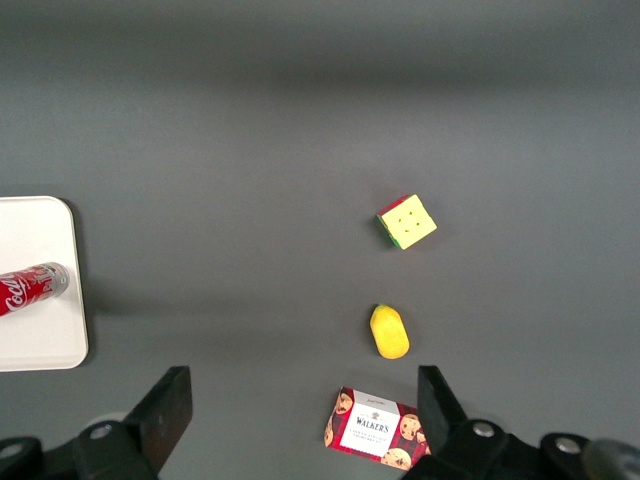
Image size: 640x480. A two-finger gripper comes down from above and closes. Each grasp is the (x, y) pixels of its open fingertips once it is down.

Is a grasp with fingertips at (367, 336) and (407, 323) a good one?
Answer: Yes

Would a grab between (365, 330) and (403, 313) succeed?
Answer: Yes

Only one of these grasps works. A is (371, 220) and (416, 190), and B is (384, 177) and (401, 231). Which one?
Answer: A

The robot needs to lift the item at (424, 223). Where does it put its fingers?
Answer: [[381, 235], [425, 205]]

